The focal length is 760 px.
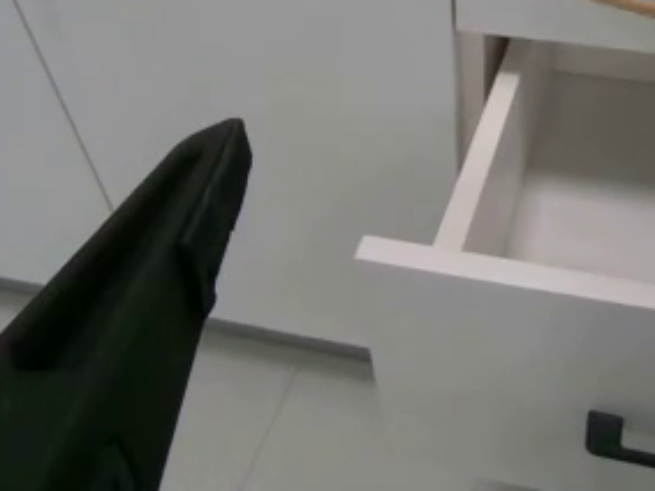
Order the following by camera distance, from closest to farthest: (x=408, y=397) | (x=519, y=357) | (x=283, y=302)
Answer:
(x=519, y=357)
(x=408, y=397)
(x=283, y=302)

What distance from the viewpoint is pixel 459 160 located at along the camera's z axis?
0.634m

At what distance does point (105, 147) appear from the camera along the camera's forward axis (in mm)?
782

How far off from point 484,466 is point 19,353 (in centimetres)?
46.9

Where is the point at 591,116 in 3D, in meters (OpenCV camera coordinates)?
(0.255, -0.124, 0.705)

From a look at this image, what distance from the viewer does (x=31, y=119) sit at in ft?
2.594

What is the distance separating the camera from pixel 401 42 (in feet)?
1.867

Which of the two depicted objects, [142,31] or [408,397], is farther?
[142,31]

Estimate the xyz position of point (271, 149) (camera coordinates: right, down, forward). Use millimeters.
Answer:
(-47, -86, 702)

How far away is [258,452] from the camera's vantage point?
914mm

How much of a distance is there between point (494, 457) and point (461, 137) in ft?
0.835

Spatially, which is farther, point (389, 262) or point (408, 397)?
point (408, 397)

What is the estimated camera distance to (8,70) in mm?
753

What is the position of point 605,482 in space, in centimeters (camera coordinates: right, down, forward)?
(18.0, 15.6, 48.2)

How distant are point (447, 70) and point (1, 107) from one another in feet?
1.488

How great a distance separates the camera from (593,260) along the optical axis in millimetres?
597

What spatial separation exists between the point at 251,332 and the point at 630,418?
25.29 inches

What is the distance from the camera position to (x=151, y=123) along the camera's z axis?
28.89 inches

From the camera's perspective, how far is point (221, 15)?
24.25 inches

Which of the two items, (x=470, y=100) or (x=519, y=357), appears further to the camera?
(x=470, y=100)

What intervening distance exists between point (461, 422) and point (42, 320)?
422mm

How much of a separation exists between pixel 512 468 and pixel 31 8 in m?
0.538

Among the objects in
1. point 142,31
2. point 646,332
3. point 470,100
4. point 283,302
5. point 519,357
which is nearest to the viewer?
point 646,332
